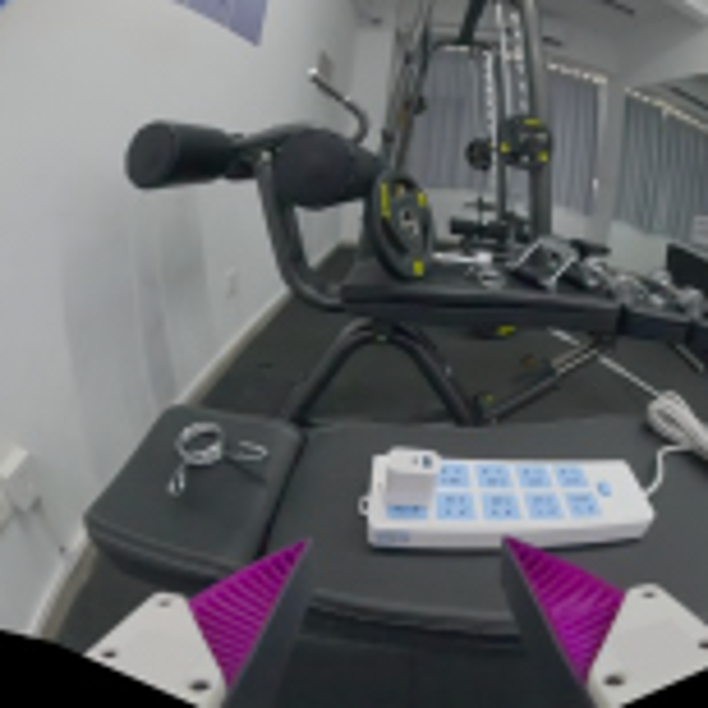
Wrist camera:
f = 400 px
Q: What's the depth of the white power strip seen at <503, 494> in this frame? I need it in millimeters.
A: 354
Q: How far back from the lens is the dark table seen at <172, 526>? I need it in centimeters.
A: 35.7
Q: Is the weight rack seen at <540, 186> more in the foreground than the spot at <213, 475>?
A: no
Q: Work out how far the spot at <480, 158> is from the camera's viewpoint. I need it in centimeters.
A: 301.2
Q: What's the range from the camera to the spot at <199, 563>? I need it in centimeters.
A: 32.3
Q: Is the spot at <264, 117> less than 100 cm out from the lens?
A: no
